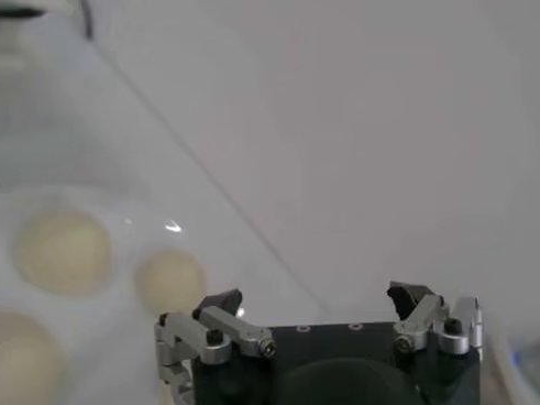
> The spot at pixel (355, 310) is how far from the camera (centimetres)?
About 62.5 centimetres.
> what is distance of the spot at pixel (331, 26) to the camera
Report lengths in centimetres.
The spot at pixel (331, 26) sits about 52.4 centimetres away.
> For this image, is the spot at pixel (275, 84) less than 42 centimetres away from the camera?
No.
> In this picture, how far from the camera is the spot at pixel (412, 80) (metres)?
Around 0.503 metres.
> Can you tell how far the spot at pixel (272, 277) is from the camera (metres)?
Depth: 0.604 metres.
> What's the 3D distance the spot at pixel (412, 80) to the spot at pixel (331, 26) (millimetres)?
About 142 millimetres apart.
